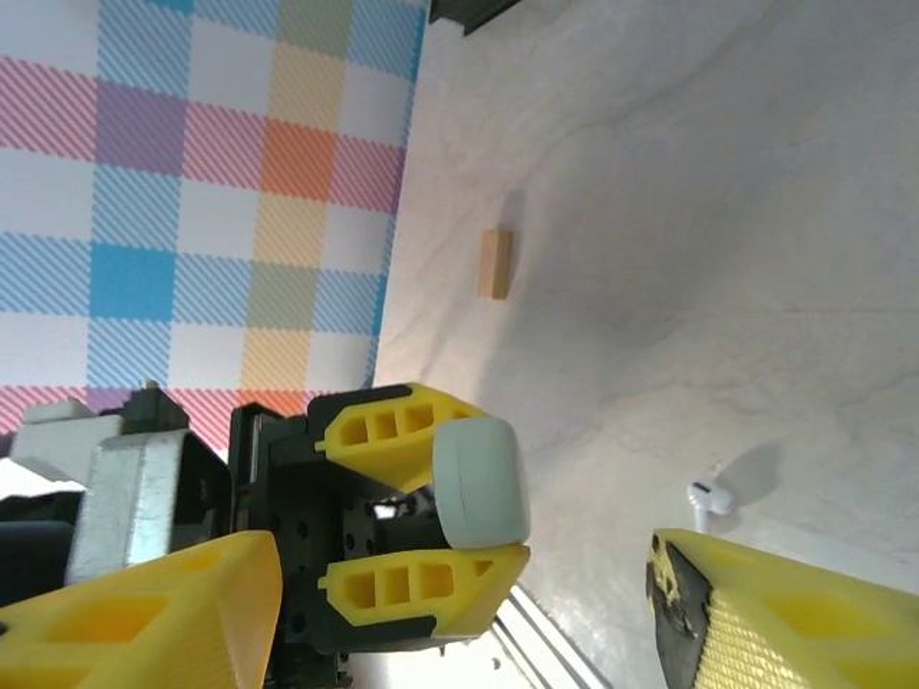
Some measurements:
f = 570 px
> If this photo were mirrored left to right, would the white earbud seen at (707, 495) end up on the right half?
no
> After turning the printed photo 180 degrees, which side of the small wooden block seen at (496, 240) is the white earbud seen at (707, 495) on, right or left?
left
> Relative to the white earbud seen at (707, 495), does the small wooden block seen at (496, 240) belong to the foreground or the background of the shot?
the background
